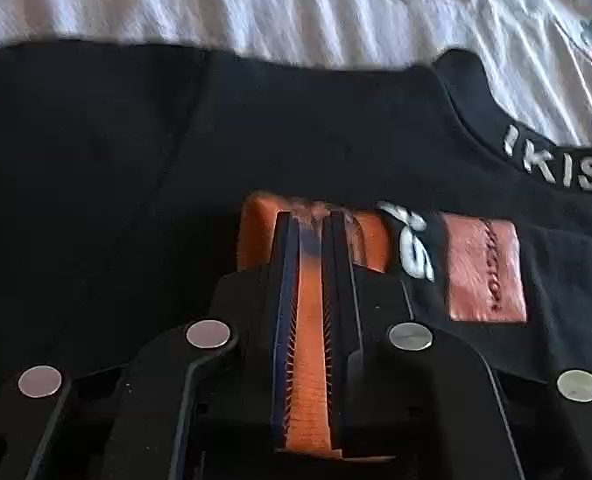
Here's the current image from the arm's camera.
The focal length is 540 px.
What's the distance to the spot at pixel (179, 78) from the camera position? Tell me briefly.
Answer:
That's 18.8 cm.
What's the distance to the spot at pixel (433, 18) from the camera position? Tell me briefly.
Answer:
That's 27.7 cm.
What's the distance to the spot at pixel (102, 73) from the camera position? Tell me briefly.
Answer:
That's 17.6 cm.
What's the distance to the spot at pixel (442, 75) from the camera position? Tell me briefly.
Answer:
That's 23.3 cm.
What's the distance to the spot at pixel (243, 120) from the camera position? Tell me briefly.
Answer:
That's 19.3 cm.
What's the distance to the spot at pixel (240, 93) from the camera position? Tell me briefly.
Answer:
That's 19.6 cm.
